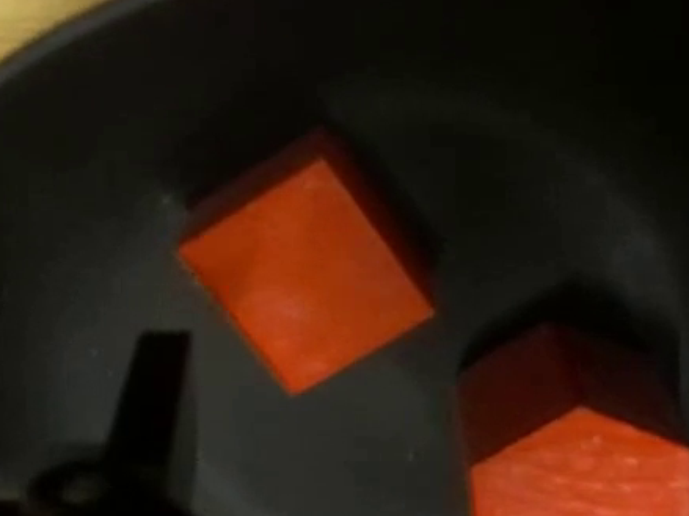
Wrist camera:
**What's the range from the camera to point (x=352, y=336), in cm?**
18 centimetres

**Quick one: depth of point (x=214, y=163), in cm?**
18 centimetres

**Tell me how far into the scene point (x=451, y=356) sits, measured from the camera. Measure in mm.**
203 millimetres

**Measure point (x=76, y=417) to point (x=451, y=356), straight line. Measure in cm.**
7 centimetres

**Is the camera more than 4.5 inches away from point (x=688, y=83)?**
Yes

